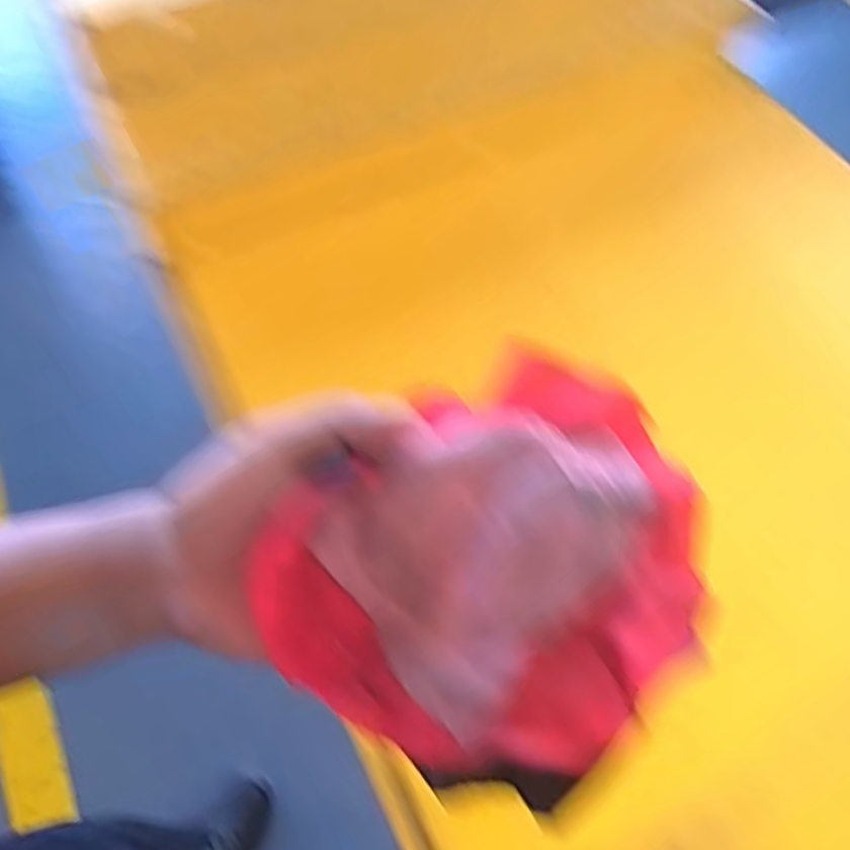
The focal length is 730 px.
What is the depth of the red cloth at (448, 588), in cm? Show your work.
Endpoints: (250, 591), (704, 591)
Physical size ≈ 17.0 cm
Apparent size = 704 − 250 = 454 px
Depth = focal length × physical size ÷ apparent size = 730 × 17.0 ÷ 454 = 27.3 cm
